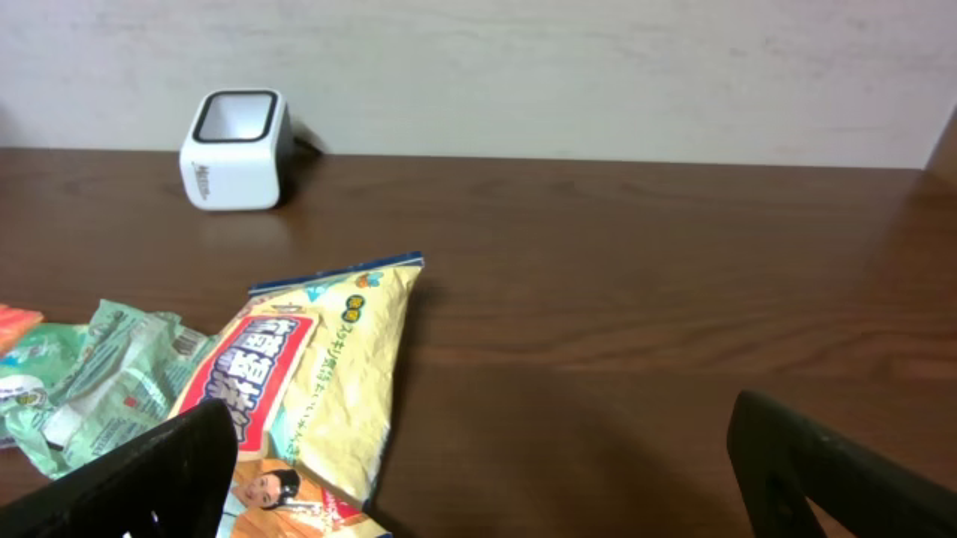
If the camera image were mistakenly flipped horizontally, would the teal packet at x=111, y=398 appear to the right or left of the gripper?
right
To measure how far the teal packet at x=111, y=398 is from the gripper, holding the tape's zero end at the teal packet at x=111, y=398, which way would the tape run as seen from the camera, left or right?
right
